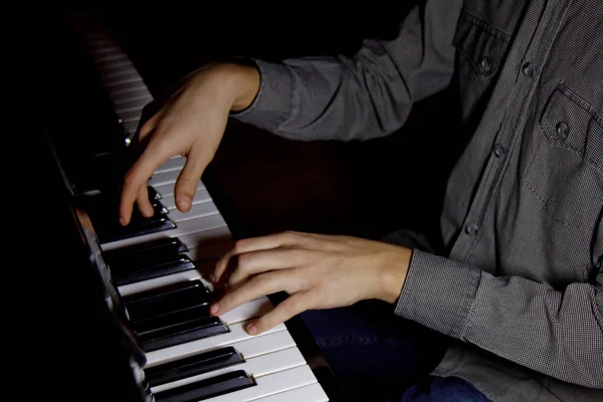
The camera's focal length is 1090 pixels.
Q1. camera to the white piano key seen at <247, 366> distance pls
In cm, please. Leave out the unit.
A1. 92.8

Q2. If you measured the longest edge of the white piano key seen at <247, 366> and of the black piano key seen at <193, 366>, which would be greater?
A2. white piano key

